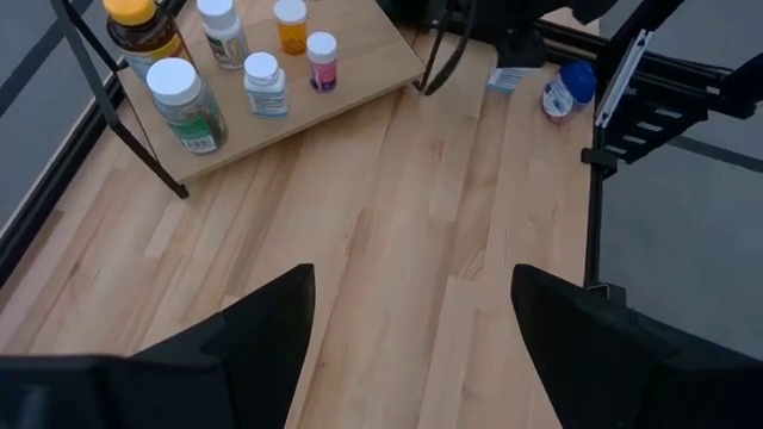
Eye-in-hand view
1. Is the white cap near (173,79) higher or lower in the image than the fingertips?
Higher
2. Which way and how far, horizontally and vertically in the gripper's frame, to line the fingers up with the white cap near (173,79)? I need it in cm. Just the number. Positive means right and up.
-23.4, 5.6
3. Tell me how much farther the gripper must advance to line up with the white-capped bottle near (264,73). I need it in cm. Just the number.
39.4
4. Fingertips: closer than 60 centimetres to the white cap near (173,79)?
Yes
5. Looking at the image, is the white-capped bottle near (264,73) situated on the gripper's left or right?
left
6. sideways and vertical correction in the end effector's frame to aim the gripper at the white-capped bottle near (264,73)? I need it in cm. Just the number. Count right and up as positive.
-15.5, 6.2
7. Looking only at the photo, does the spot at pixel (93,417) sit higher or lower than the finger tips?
Lower
